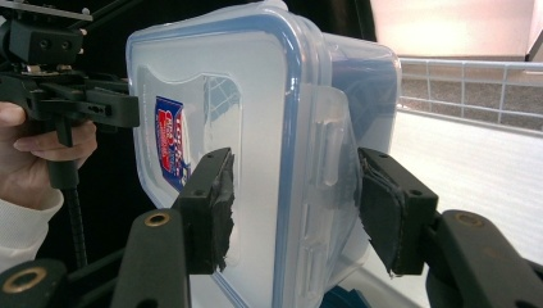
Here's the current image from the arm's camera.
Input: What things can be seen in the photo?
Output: Plastic container, black gripper, hand, black device, white wire basket
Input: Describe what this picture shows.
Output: A black gripper is holding a clear plastic container with a lid beside a white wire-sided basket, while a person's hand holds another black device at the left.
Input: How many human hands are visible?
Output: One
Input: If I'm looking through this camera, how far away is the container near [256, 96]?
Output: 9 cm
